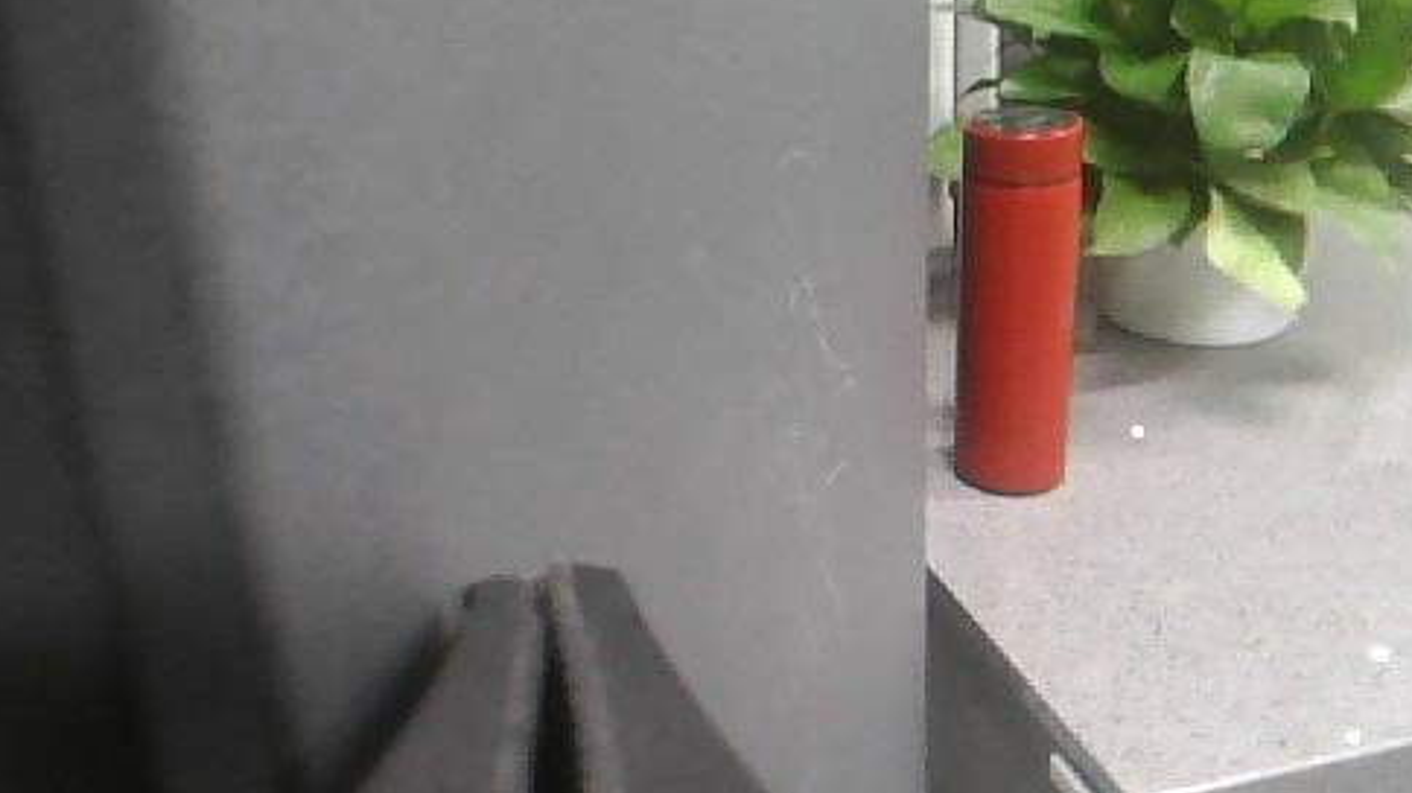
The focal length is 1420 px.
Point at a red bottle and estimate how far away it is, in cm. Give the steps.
Location: (1016, 301)
Edge pixels: (1014, 494), (1025, 109)
Apparent size = sqrt((1025 - 1014)^2 + (494 - 109)^2) = 385 px
True size: about 22.6 cm
Depth = focal length * true size / apparent size = 1420 * 22.6 / 385 = 83.4 cm
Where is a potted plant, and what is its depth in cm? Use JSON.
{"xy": [1197, 42], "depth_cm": 88.1}
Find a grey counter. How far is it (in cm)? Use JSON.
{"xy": [1238, 596], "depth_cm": 73.7}
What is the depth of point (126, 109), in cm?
8.9
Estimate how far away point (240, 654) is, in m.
0.101
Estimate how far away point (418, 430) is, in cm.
11.7
